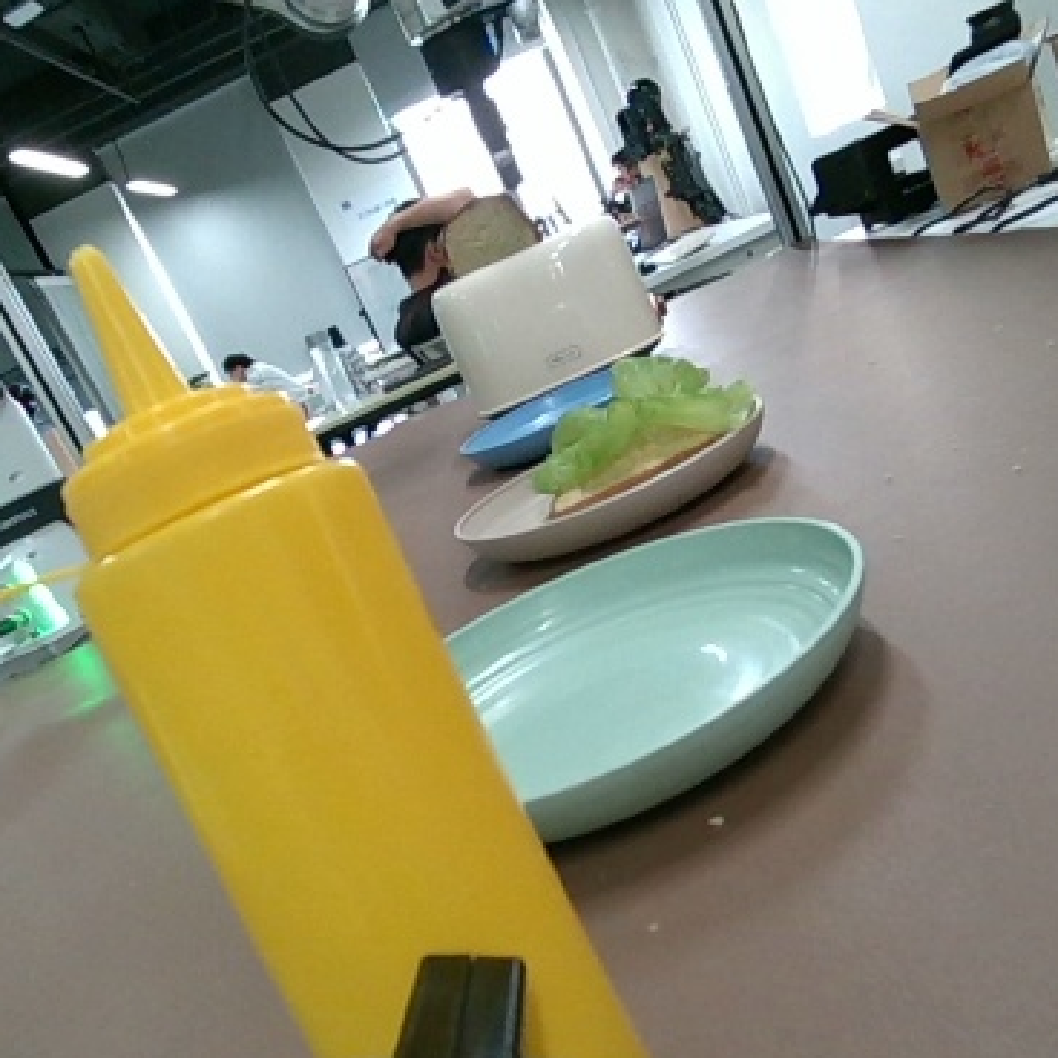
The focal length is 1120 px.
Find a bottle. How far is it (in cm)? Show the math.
Position in the image: (245, 593)
Edge pixels: (172, 783), (444, 650)
Size in the image = √((444 - 172)² + (783 - 650)²) = 303 px
Real size ≈ 3.7 cm
Depth = focal length × real size / size in the image = 1120 × 3.7 / 303 = 13.7 cm
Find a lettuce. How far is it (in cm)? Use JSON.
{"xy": [662, 392], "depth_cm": 66.9}
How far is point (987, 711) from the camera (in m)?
0.293
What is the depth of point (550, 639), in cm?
46.5
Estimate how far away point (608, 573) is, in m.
0.471
